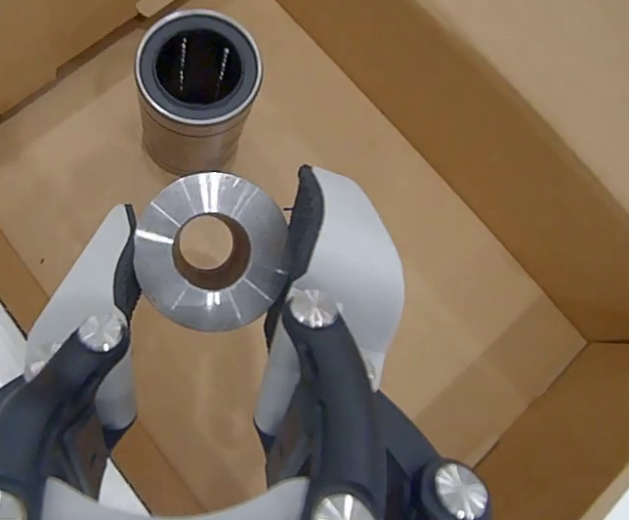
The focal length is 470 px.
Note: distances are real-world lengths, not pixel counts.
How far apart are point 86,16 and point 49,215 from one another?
0.343 feet

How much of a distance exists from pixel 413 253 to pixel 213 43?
0.485 feet

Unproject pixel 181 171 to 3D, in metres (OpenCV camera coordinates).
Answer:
(-0.067, -0.043, 0.226)

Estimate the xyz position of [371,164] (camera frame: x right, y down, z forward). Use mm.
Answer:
(29, -51, 263)

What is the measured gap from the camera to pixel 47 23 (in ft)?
0.63

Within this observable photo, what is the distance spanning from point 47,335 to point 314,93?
8.37 inches

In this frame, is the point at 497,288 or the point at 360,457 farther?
the point at 497,288

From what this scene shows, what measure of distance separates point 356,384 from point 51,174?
0.20 meters

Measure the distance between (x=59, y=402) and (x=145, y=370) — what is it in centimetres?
15.8

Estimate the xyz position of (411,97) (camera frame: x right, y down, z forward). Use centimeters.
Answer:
(4.7, -8.0, 24.4)

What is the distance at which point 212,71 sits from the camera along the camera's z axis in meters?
0.20

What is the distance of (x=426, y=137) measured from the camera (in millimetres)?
258

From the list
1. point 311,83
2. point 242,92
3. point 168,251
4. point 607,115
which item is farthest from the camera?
point 311,83

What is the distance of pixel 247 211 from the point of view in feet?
0.39

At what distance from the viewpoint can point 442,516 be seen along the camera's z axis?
77mm

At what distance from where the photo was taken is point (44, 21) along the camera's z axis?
0.19 m

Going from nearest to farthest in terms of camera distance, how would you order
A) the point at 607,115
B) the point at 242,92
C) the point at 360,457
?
1. the point at 360,457
2. the point at 242,92
3. the point at 607,115

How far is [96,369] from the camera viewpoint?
78 mm

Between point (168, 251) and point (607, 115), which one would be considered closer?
point (168, 251)

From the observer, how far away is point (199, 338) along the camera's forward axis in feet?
0.75

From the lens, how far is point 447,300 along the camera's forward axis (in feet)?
0.87

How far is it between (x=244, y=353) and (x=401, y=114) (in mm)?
149

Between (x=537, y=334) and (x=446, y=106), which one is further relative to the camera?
(x=537, y=334)
